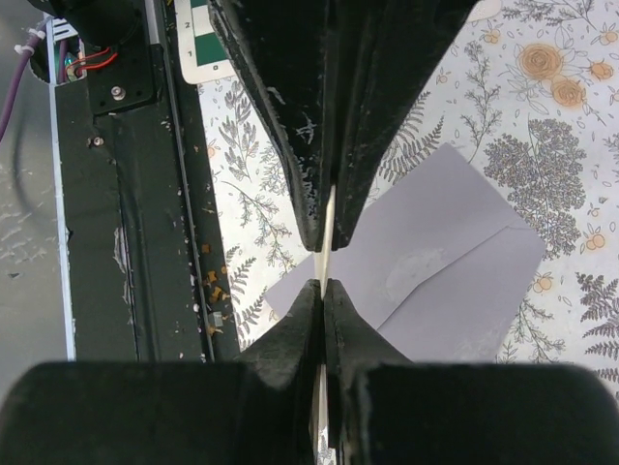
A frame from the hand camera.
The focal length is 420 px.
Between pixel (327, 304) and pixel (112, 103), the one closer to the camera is pixel (327, 304).
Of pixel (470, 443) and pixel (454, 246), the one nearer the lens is pixel (470, 443).
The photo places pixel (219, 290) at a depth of 0.392 m.
